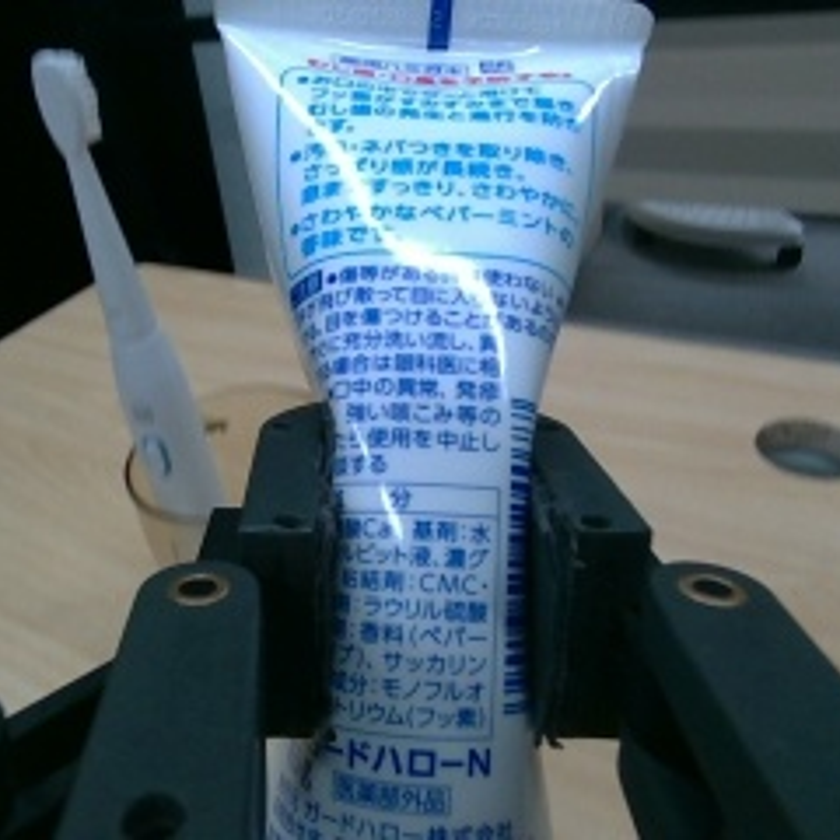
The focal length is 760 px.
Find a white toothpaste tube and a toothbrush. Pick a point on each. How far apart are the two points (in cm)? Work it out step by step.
White toothpaste tube: pixel (432, 110), depth ≈ 9.7 cm
Toothbrush: pixel (68, 99), depth ≈ 19.9 cm
Difference across the image ≈ 9.5 cm
Depth difference = 19.9 - 9.7 = 10.2 cm
Straight-line distance = √(difference across the image² + depth difference²) = √(9.5² + 10.2²) = 13.9 cm
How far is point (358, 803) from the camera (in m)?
0.08
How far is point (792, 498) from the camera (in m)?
0.35
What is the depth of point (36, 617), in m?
0.35
